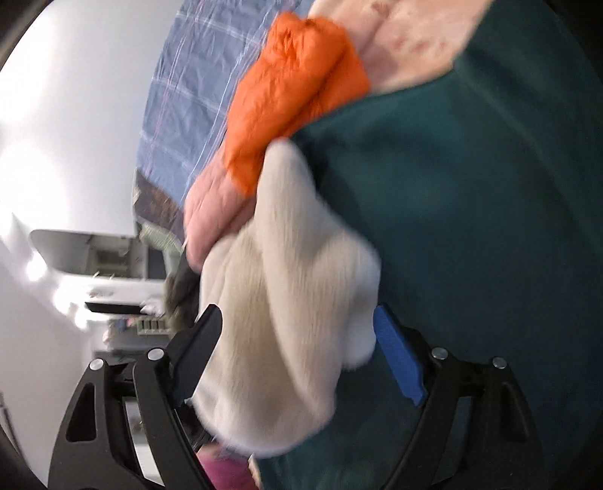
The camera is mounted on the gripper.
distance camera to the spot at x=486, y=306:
8.4 centimeters.
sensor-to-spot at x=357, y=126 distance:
15.9 centimeters.
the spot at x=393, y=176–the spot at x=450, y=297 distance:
8.2 centimeters.
